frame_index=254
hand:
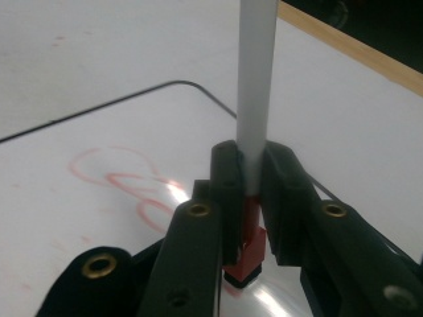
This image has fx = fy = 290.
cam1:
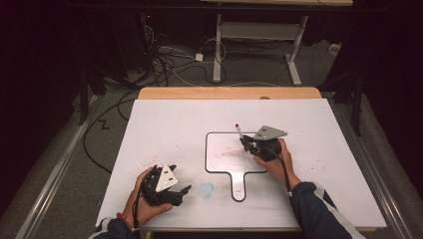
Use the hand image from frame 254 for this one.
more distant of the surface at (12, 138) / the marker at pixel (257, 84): surface at (12, 138)
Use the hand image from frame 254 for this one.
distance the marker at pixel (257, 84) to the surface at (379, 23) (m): 1.833
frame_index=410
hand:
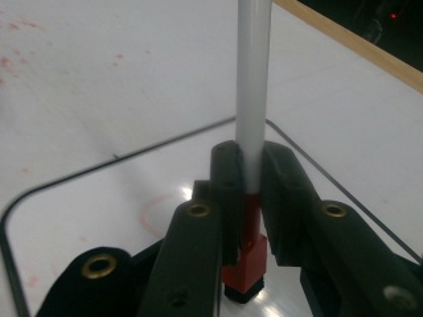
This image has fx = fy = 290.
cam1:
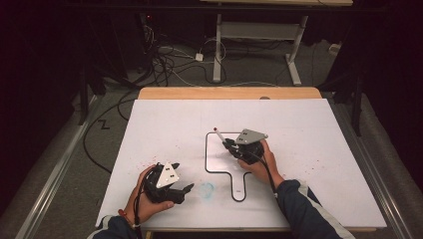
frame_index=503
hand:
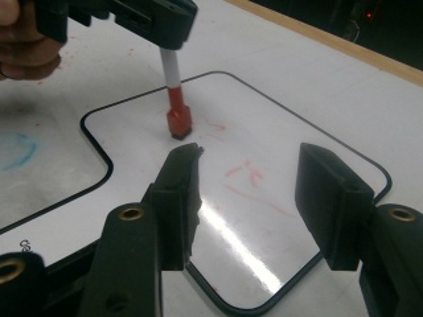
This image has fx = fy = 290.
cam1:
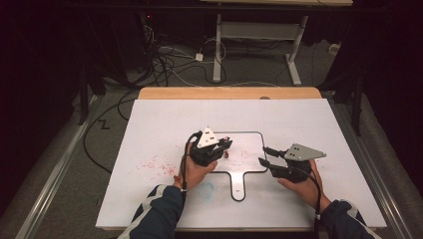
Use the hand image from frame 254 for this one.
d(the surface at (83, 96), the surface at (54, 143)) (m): 0.049
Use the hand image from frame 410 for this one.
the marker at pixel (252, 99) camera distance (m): 0.092
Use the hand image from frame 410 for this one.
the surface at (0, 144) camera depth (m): 0.158
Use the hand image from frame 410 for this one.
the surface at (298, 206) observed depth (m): 0.075
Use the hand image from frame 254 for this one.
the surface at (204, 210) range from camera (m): 0.075
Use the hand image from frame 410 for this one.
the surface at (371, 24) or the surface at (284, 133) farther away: surface at (371, 24)
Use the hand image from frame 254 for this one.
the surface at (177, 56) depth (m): 0.250
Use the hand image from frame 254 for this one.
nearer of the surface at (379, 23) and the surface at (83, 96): surface at (83, 96)
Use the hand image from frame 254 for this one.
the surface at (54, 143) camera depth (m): 0.166
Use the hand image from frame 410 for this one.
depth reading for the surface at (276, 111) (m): 0.211
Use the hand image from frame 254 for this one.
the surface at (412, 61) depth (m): 1.374
